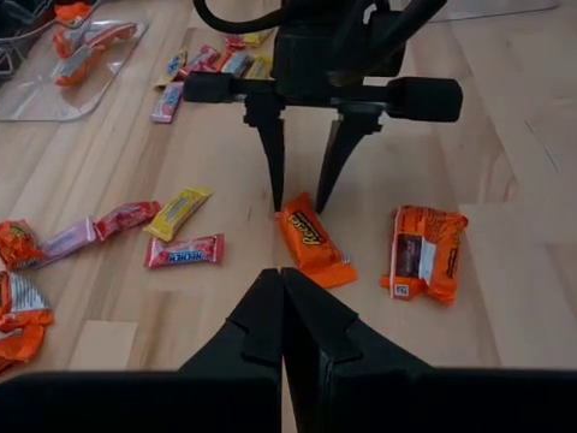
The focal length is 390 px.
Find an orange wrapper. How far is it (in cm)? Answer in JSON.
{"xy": [320, 260], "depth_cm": 27.2}
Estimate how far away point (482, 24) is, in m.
0.421
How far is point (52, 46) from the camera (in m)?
0.565
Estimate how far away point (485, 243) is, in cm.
26.9
